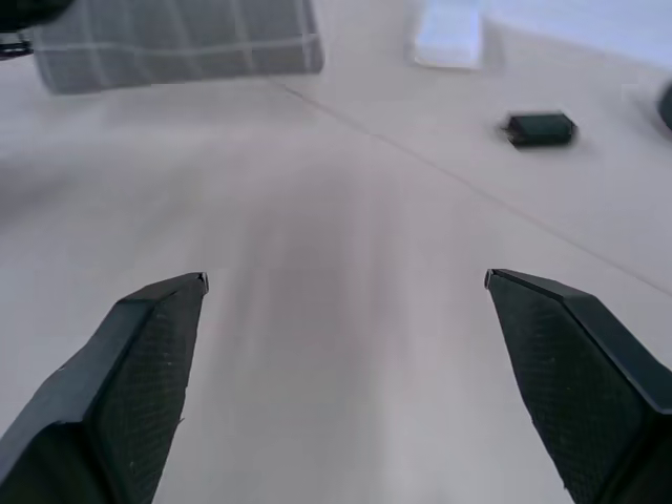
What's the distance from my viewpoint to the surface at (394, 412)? Roughly 19.2cm from the viewpoint.
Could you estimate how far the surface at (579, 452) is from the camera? About 6.8cm.
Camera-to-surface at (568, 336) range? Approximately 7.1cm.
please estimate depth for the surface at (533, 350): Somewhere near 8.2cm.
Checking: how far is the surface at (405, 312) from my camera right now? It's roughly 23.3cm from the lens.
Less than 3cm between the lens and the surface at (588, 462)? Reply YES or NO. NO
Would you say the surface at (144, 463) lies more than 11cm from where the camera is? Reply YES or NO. NO
